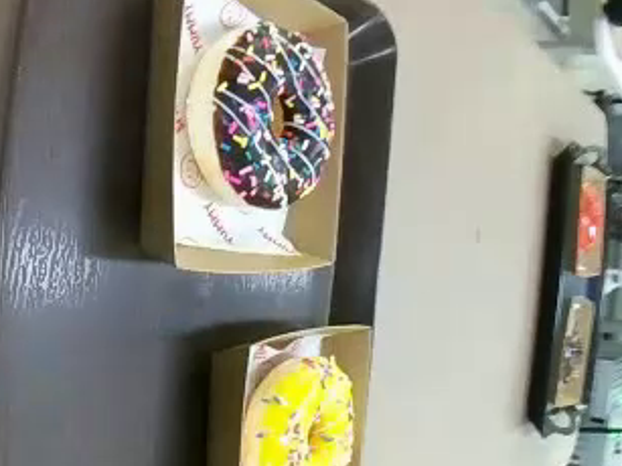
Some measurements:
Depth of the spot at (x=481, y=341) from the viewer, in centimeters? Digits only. 73
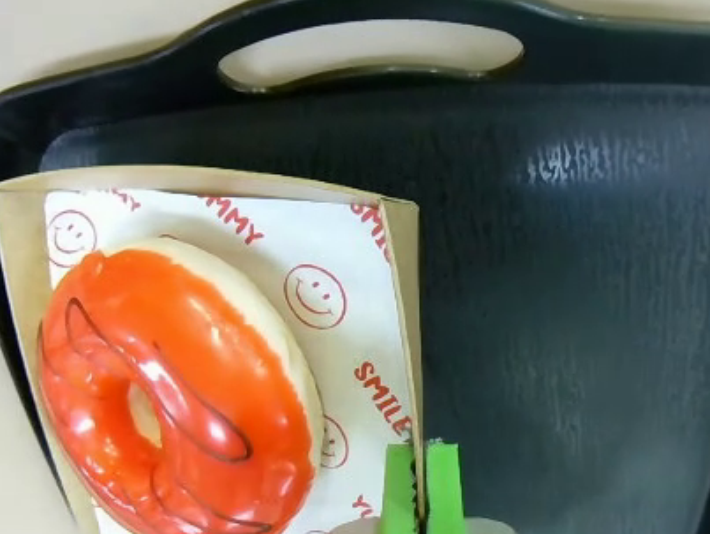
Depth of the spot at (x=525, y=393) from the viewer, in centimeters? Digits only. 22
